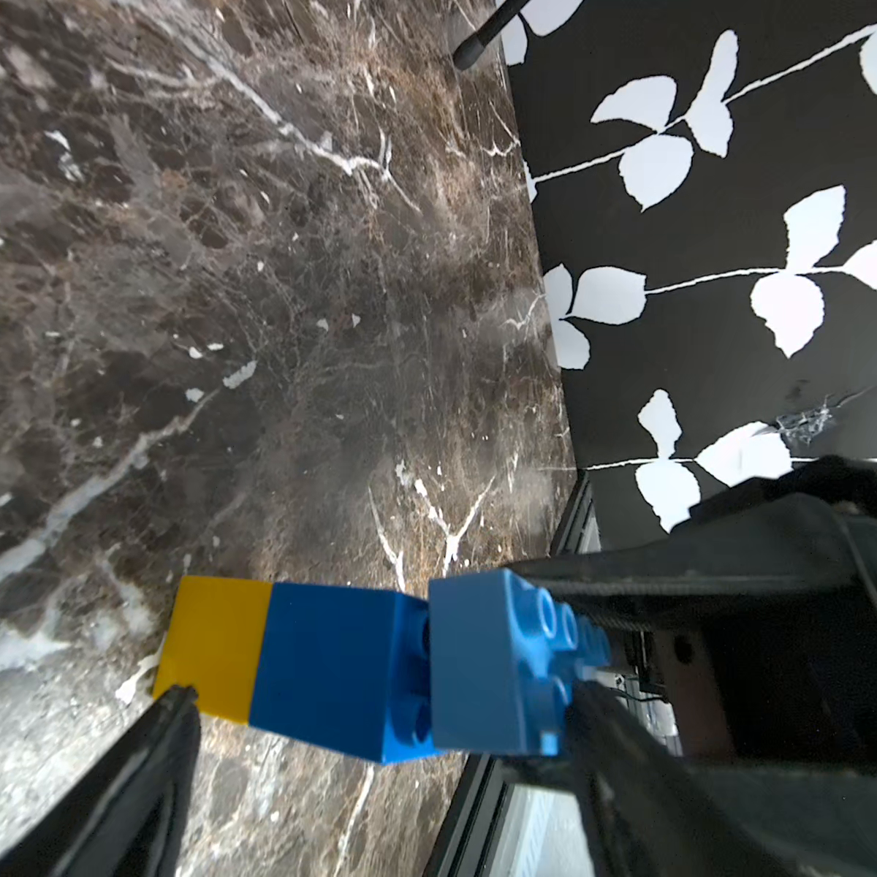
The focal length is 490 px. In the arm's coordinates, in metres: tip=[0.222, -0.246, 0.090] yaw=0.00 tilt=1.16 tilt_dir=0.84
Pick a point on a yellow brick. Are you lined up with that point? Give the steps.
Yellow brick: at (217, 645)
Going straight down, the gripper lands at: (138, 667)
Offset right in the picture ~ 0.008 m
Offset up in the picture ~ 0.005 m
Picture right, in the arm's axes = (cos(yaw), sin(yaw)) = (cos(0.00), sin(0.00)) = (1.000, 0.000)
Picture up, in the arm's axes = (-sin(yaw), cos(yaw)) = (0.000, 1.000)
Move = offset right * picture right + offset up * picture up = 0.008 * (1.000, 0.000) + 0.005 * (0.000, 1.000) = (0.008, 0.005) m
New position = tip + move = (0.222, -0.246) + (0.008, 0.005) = (0.230, -0.241) m
Length of the move = sqrt(0.008**2 + 0.005**2) = 0.009 m
Lined up (within 0.02 m)? 0.009 < 0.02, so yes
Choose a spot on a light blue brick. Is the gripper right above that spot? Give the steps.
Light blue brick: at (497, 667)
Going straight down, the gripper lands at: (138, 667)
Offset right in the picture ~ 0.013 m
Offset up in the picture ~ 0.005 m
Picture right, in the arm's axes = (cos(yaw), sin(yaw)) = (cos(0.00), sin(0.00)) = (1.000, 0.000)
Picture up, in the arm's axes = (-sin(yaw), cos(yaw)) = (0.000, 1.000)
Move = offset right * picture right + offset up * picture up = 0.013 * (1.000, 0.000) + 0.005 * (0.000, 1.000) = (0.013, 0.005) m
New position = tip + move = (0.222, -0.246) + (0.013, 0.005) = (0.235, -0.241) m
Length of the move = sqrt(0.013**2 + 0.005**2) = 0.014 m
Lined up (within 0.02 m)? 0.014 < 0.02, so yes
